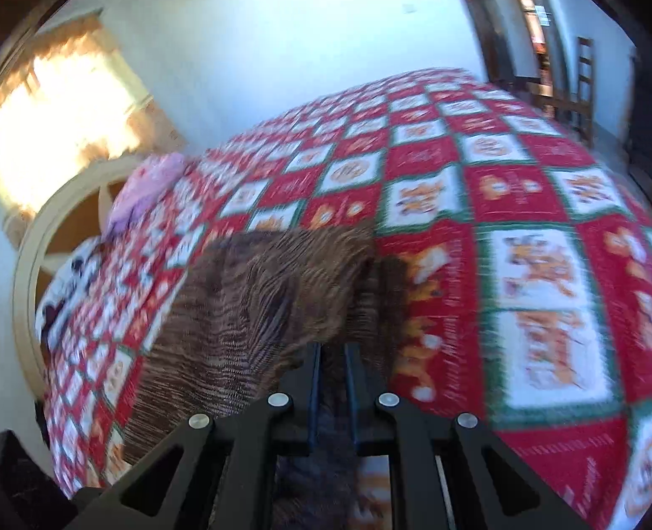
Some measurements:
Pick the farther one: the surface at x=388, y=485 or the surface at x=498, y=270.
The surface at x=498, y=270.

From the camera's point of view, is the surface at x=433, y=402 or the surface at x=227, y=423 farther away?
I think the surface at x=433, y=402.

Need depth of the surface at x=179, y=310 from the camera. (in mm)
About 207 mm.

How far is the surface at x=485, y=230 from me, looking through this camera (mm)?
Looks like 163 mm.

Depth to the surface at x=521, y=372, please. (in mm)
Roughly 95 mm.

